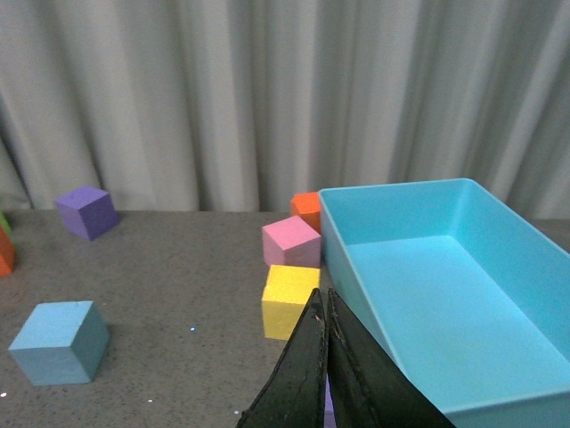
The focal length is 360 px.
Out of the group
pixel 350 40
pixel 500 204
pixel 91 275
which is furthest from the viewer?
pixel 350 40

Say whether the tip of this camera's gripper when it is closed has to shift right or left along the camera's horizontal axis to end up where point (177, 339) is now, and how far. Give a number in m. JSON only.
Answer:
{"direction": "left", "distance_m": 0.133}

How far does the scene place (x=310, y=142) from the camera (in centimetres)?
59.0

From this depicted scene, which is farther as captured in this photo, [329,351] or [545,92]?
[545,92]

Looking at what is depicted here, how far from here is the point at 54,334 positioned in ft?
1.11

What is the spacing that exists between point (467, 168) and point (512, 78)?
6.17 inches

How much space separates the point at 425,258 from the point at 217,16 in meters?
0.45

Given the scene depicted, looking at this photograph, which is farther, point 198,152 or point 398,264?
point 198,152

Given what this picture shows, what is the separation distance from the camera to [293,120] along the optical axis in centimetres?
58.9

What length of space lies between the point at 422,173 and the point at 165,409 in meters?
0.55

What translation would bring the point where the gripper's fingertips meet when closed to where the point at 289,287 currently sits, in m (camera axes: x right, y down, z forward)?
(-0.003, 0.054, 0.290)

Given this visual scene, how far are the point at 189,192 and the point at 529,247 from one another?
51.9 cm

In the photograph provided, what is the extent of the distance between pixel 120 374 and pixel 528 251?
487 mm

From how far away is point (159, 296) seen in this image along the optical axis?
1.536 ft

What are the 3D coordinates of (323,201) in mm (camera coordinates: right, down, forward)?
(51, -22, 475)

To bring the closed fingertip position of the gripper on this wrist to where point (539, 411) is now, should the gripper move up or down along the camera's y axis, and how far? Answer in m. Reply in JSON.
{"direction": "down", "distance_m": 0.120}

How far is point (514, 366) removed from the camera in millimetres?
378

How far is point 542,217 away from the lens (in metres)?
0.64

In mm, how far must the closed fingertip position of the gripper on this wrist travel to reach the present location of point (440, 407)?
196

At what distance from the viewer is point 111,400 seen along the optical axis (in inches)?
13.74

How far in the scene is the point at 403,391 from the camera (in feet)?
0.21

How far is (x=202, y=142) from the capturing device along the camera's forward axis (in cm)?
60.7

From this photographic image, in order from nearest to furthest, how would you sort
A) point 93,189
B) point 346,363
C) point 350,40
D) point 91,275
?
point 346,363, point 91,275, point 350,40, point 93,189

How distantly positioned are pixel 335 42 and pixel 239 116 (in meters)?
0.18

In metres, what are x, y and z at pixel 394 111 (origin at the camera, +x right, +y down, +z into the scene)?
(0.171, -0.167, 0.552)

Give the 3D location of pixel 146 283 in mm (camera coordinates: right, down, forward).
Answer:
(-192, 91, 488)

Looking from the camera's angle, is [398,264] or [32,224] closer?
[398,264]
